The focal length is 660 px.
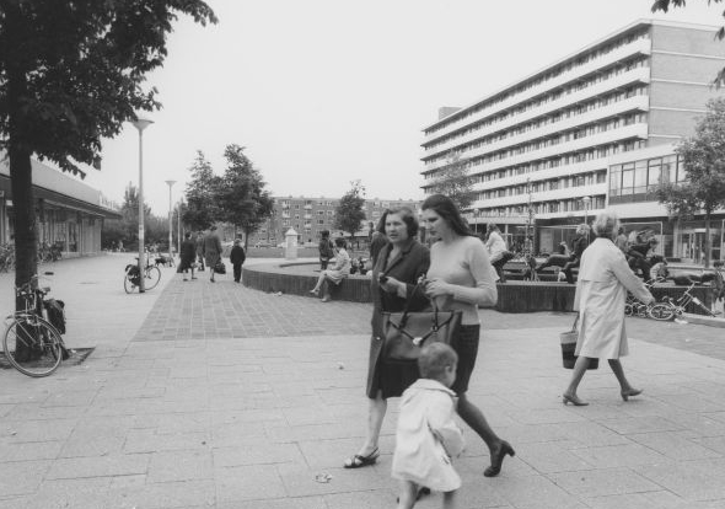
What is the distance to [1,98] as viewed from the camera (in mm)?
7261

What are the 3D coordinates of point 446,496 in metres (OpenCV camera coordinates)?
(0.40, 1.15, 3.13)

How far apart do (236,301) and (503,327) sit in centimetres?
638

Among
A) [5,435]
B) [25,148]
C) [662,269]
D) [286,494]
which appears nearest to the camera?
[286,494]

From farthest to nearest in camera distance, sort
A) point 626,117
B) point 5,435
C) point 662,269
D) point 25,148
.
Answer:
point 626,117 → point 662,269 → point 25,148 → point 5,435

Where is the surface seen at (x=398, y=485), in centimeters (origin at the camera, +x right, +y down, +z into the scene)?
(22, 141, 401)

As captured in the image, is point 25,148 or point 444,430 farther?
point 25,148

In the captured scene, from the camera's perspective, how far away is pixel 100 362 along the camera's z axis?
776 centimetres

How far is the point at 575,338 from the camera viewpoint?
6147 millimetres

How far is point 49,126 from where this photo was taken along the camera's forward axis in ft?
24.0

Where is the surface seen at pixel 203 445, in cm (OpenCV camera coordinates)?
(-115, 138, 474)

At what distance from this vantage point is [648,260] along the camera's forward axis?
14163 mm

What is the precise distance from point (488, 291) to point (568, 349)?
267cm

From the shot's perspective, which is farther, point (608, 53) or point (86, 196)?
point (608, 53)

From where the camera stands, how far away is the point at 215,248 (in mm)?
21317

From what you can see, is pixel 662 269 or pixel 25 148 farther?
pixel 662 269

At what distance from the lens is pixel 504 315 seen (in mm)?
12922

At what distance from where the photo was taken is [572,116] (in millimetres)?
74297

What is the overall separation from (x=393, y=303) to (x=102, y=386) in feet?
12.5

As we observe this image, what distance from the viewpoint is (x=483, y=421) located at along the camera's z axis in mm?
4150

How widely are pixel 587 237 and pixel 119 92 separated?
28.2ft

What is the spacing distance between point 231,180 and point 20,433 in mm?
39779

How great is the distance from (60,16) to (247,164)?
37.5 m
